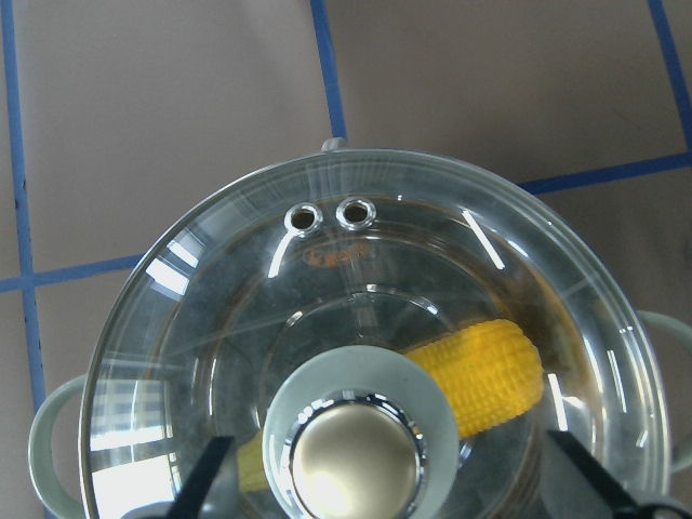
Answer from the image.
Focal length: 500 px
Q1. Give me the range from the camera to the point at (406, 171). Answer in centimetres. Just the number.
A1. 22.3

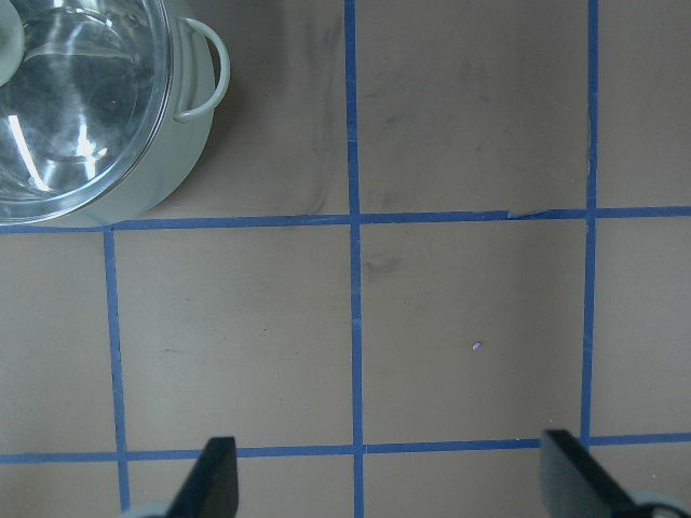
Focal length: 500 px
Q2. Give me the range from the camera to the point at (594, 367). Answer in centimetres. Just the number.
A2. 51.4

